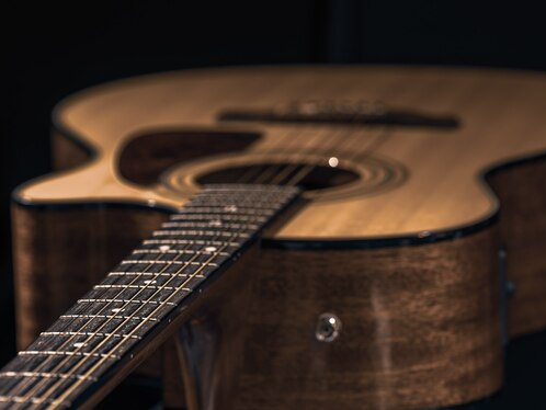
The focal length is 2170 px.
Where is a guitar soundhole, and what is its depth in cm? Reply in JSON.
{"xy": [283, 175], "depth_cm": 128.8}
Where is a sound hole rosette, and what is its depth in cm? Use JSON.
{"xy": [355, 164], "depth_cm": 131.0}
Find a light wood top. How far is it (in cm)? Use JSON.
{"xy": [420, 150], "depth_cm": 135.8}
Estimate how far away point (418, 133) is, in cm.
140.8
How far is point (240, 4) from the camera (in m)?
1.757
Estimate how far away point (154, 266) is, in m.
1.077
